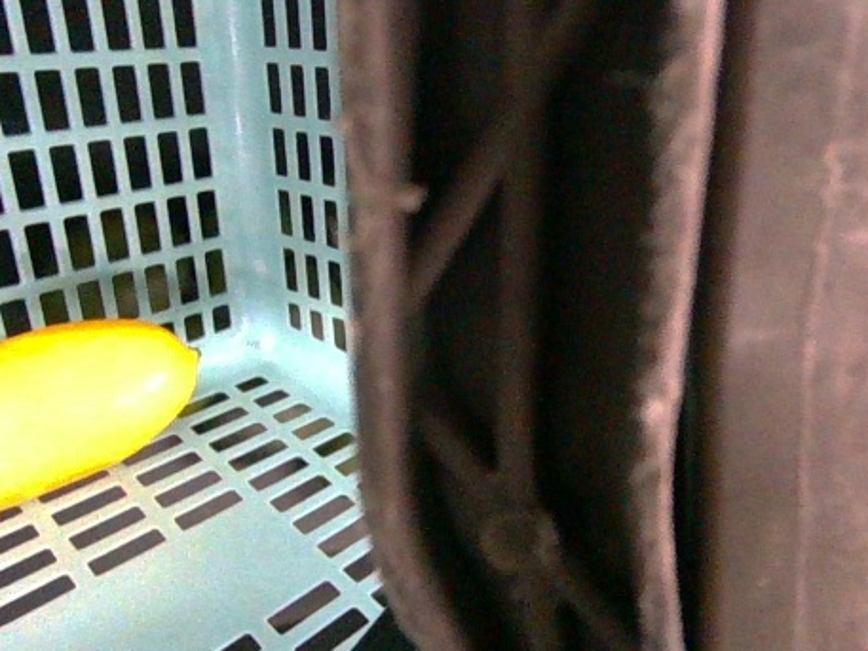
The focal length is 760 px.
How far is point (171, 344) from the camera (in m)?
0.272
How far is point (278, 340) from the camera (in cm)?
35.3
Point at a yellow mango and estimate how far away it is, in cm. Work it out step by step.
Location: (42, 418)
Edges: (15, 339), (67, 483)
Size in the image = sqrt((67 - 15)**2 + (483 - 339)**2) = 153 px
Real size ~ 5.2 cm
Distance from the camera = focal length * real size / size in the image = 760 * 5.2 / 153 = 25.8 cm
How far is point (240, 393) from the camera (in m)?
0.332
